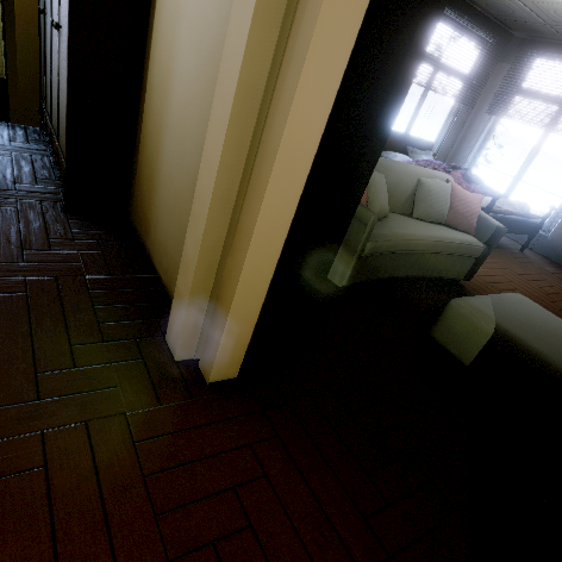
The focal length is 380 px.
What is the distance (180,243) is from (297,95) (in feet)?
3.69

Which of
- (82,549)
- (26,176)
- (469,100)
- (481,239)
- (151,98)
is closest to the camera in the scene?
(82,549)

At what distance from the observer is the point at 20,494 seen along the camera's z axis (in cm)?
111

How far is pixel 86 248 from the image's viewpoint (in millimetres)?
2379

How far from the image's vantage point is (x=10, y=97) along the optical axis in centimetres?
379

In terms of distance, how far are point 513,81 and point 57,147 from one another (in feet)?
23.1

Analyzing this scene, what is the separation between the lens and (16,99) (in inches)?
150

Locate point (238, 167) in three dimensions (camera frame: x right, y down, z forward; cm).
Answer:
(-16, -41, 140)

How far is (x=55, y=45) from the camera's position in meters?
2.77

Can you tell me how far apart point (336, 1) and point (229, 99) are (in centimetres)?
41

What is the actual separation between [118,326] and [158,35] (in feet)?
5.45

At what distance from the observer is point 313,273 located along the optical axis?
5.86 feet

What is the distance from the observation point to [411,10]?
1.29 m

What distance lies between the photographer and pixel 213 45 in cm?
167

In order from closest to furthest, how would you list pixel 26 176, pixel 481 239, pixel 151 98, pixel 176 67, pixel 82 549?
pixel 82 549 < pixel 176 67 < pixel 151 98 < pixel 26 176 < pixel 481 239

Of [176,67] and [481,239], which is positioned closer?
[176,67]

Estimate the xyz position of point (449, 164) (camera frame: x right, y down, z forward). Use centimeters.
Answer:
(287, -197, 675)

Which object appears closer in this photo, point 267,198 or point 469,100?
point 267,198

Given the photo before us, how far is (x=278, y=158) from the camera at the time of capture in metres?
1.26

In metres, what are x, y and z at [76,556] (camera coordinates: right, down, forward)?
(-0.58, 0.78, 1.02)

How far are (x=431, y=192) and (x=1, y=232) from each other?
341 cm

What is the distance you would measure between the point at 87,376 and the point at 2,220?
1.45 meters

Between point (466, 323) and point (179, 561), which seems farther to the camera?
point (466, 323)
